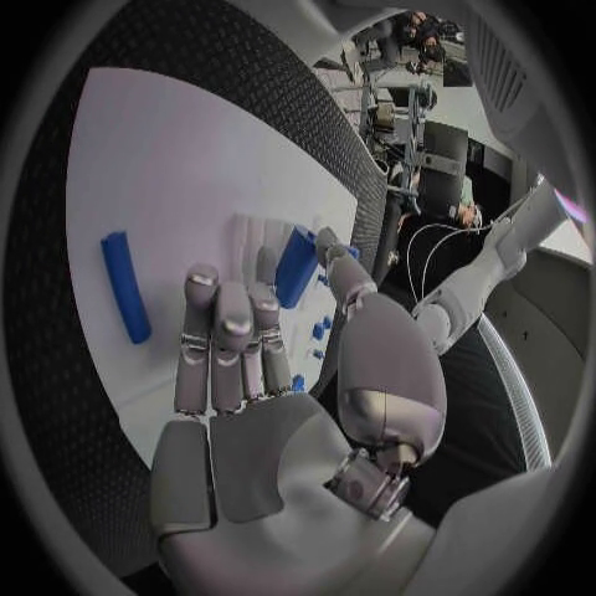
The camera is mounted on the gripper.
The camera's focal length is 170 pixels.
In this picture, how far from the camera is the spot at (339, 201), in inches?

About 9.6 inches.

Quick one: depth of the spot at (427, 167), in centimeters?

About 81.1 centimeters.

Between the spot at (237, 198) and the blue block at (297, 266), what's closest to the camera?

The spot at (237, 198).

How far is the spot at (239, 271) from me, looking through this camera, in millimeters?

About 135 millimeters.

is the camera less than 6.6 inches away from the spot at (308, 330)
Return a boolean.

False

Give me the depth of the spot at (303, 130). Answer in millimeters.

About 146 millimeters.

